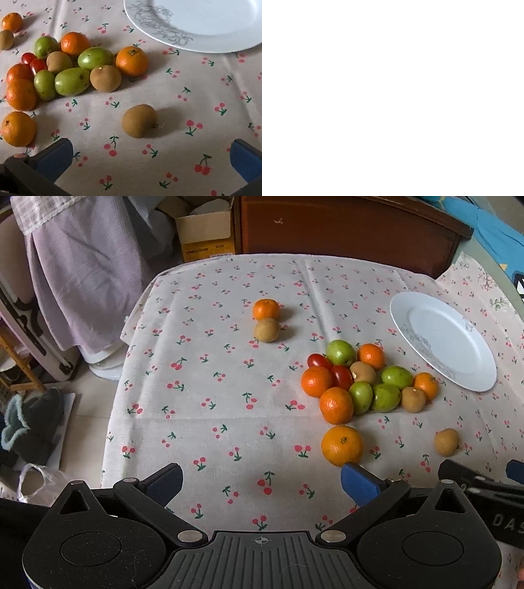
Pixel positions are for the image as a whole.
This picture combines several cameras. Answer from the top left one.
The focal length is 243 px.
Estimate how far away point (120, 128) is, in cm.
21.1
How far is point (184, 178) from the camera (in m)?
0.180
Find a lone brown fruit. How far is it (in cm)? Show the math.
Pixel: (139, 121)
Edges: (125, 133), (154, 109)
Apparent size = sqrt((154 - 125)^2 + (133 - 109)^2) = 38 px
Actual size: about 3.1 cm
Distance = focal length * actual size / apparent size = 243 * 3.1 / 38 = 19.8 cm
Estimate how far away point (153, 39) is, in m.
0.276
